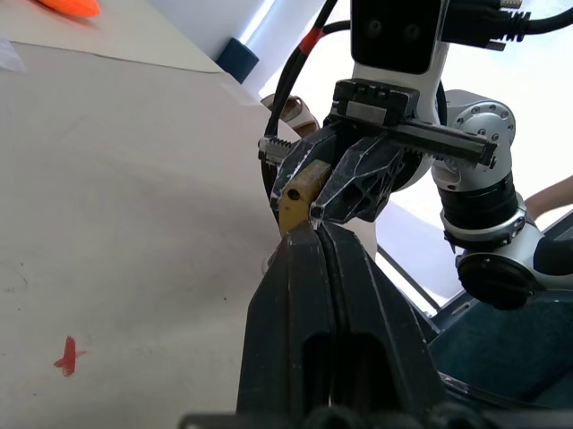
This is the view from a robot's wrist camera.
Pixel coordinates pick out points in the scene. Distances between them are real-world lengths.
<question>Measure the point at x=415, y=79 to the point at x=15, y=400, straight line. Answer in a sentence.</question>
<answer>The 3D distance between the point at x=415, y=79 and the point at x=15, y=400 comes to 20.7 cm.</answer>
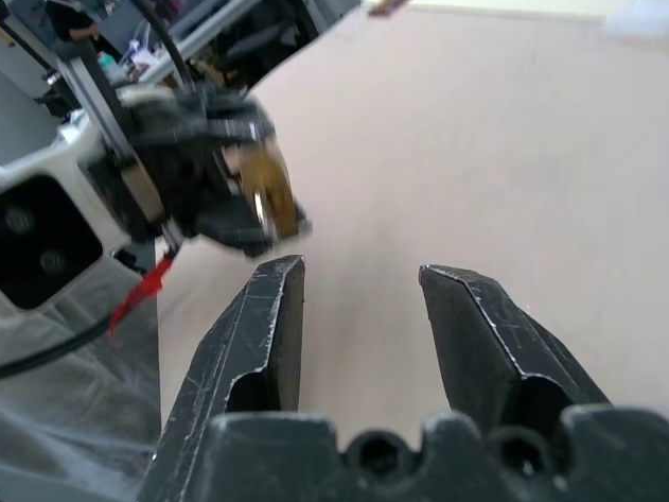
<question>Measure the point at x=83, y=385 to the point at x=37, y=163, straight line. Answer in a sentence.</question>
<answer>The 3D distance between the point at x=83, y=385 and the point at x=37, y=163 comes to 49.7 cm.</answer>
